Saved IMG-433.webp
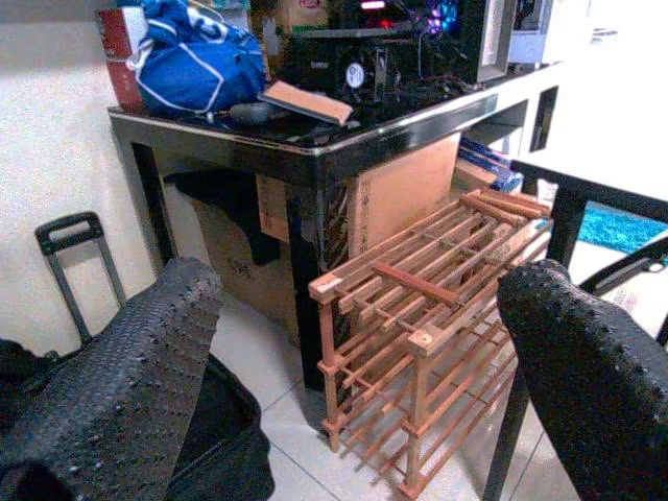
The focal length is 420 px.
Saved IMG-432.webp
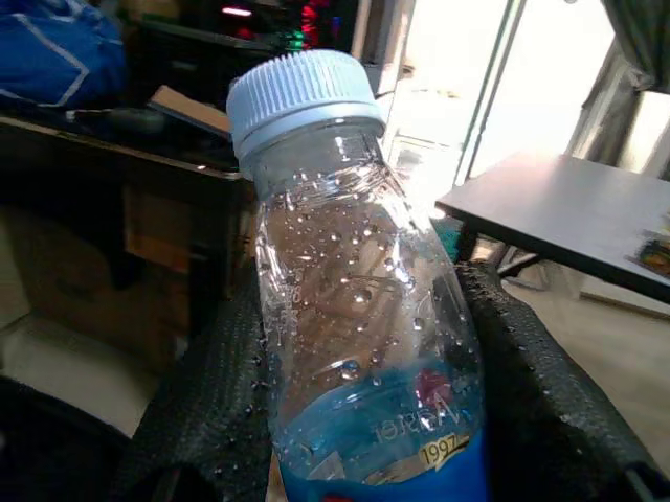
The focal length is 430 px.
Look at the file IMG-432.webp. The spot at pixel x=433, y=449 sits 0.065 m from the camera.
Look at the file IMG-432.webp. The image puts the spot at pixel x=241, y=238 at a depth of 0.704 m.
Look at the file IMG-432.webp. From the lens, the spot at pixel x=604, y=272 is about 0.490 m away.
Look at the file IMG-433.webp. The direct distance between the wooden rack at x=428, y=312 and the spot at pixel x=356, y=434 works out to 0.428 m.
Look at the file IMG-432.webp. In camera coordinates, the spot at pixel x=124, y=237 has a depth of 0.841 m.
